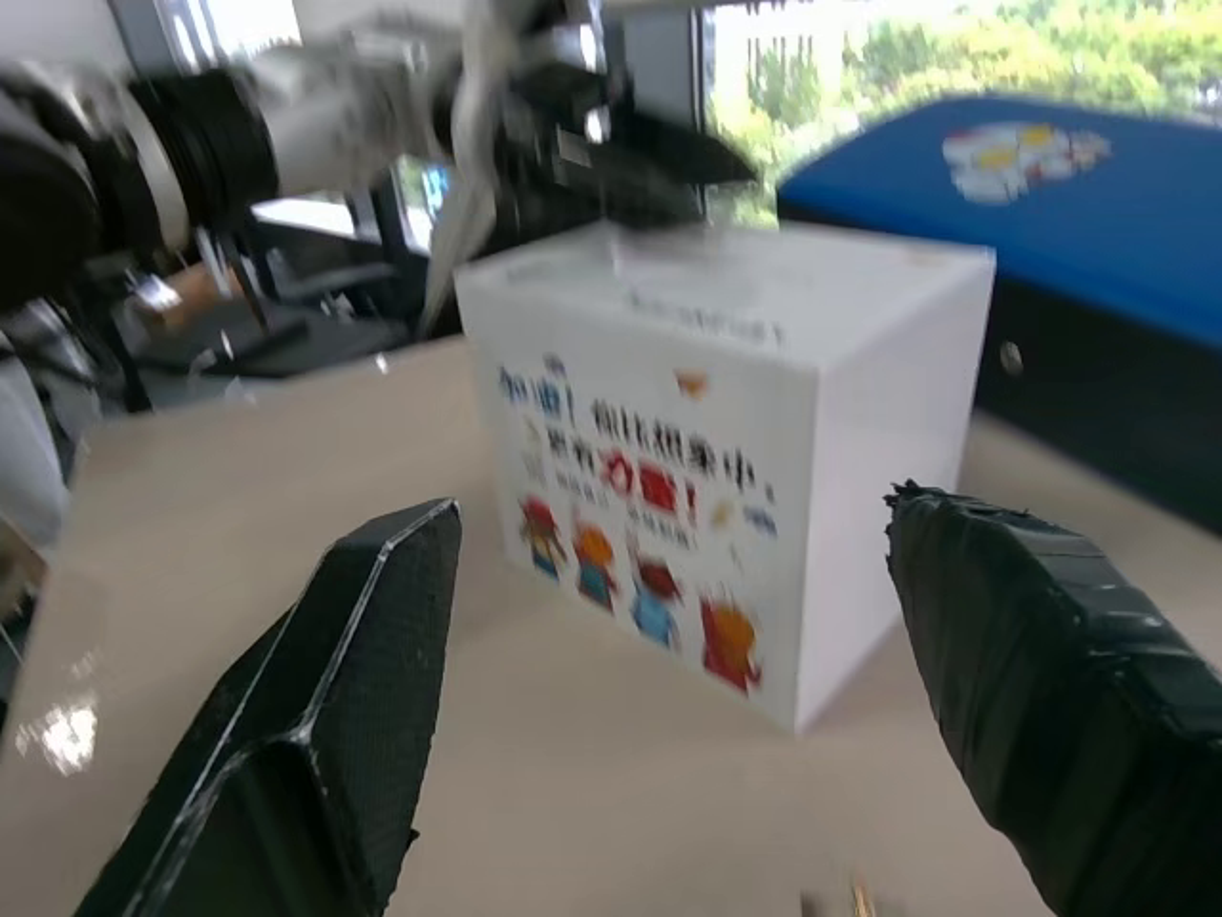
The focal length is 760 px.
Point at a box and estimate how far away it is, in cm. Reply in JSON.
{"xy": [711, 400], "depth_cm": 23.2}
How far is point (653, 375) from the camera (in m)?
0.24
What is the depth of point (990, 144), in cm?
44.8
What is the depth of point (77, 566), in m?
0.41
